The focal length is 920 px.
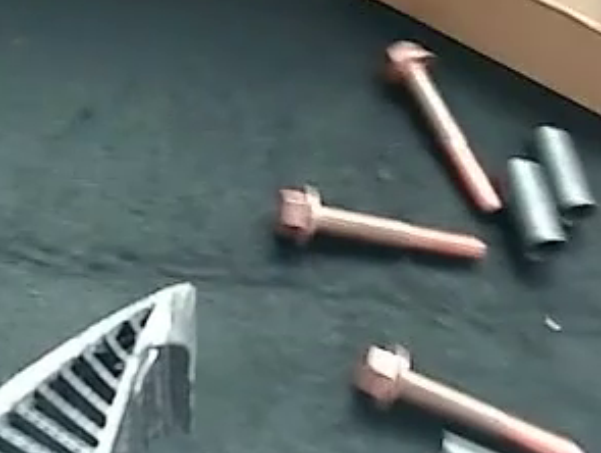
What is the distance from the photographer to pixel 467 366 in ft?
1.011

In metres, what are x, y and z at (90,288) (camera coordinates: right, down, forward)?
(-0.064, 0.019, 0.279)

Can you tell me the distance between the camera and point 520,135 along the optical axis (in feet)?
1.219

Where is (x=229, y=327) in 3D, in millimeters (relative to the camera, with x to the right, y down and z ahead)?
(-22, 31, 286)

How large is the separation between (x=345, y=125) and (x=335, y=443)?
0.122m

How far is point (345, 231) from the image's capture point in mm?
316

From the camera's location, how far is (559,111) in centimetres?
38.5

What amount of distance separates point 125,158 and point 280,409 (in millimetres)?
98

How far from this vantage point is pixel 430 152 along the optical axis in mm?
351

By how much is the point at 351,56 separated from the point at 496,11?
0.200 feet

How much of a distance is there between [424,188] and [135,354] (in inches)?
9.35

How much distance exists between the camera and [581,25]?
1.184ft

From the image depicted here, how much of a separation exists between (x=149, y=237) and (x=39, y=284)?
3.8 cm

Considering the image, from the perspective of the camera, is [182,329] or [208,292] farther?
[208,292]

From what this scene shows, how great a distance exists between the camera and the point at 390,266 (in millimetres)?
318

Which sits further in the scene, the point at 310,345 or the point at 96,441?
the point at 310,345

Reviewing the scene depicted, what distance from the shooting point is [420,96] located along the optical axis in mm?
357

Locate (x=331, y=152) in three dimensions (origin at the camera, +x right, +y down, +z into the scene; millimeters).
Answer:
(11, -27, 336)

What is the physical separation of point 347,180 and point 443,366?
73 mm

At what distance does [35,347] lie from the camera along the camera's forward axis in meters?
0.265

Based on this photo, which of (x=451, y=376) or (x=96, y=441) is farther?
(x=451, y=376)
